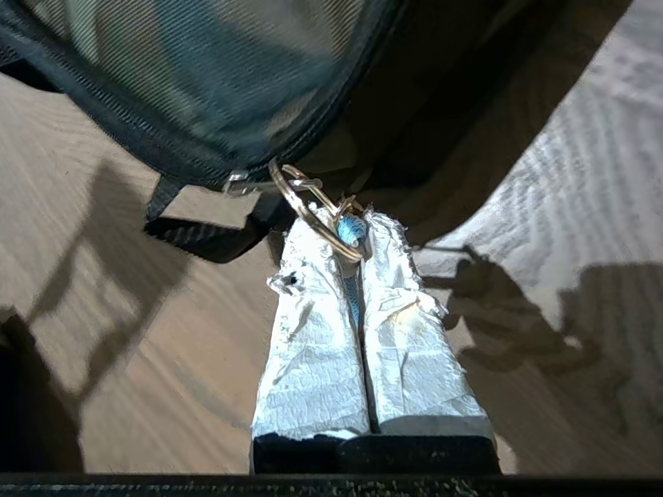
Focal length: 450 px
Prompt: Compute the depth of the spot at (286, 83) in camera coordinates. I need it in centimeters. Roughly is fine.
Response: I'd say 12 cm.

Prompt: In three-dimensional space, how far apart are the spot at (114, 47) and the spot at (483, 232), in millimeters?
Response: 202 mm or so.

